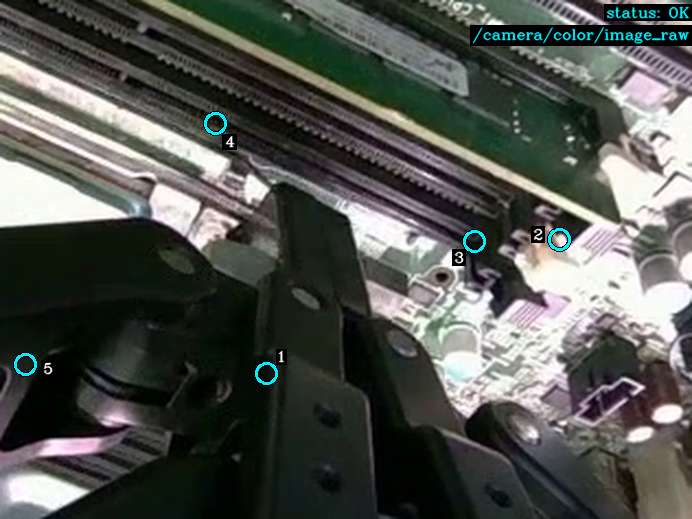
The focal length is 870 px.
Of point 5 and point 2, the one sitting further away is point 2.
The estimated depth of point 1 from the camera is 9.7 cm.
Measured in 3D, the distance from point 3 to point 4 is 5.3 cm.
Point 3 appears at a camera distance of 16.6 cm.
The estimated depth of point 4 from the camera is 15.5 cm.
